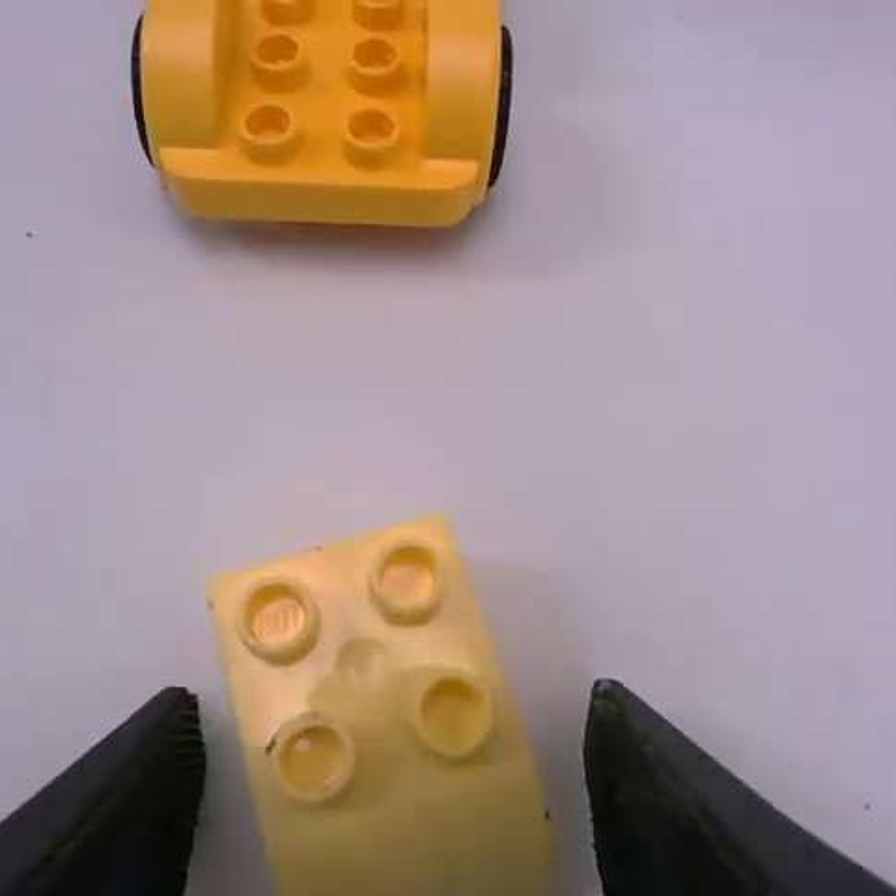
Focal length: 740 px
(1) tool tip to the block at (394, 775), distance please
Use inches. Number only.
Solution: 0.6
